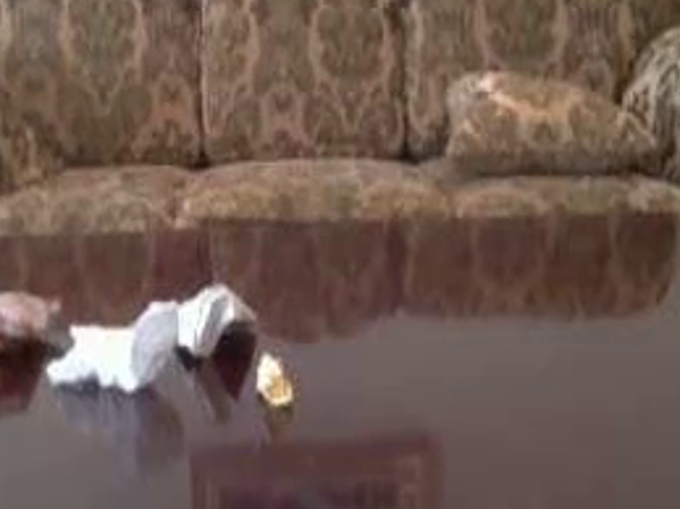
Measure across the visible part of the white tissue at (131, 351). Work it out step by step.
Real size ≈ 20.9 cm
Endpoints: (49, 376), (253, 315)
Apparent size = √((253 − 49)² + (376 − 315)²) = 213 px
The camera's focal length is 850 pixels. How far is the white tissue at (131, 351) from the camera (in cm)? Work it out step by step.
Depth = focal length × real size / apparent size = 850 × 20.9 / 213 = 83.4 cm
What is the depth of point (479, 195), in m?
1.755
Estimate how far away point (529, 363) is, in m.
0.810
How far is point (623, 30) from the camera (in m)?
2.159
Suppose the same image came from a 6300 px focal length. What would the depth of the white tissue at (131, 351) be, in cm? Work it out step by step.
Depth = focal length × real size / apparent size = 6300 × 20.9 / 213 = 618.2 cm
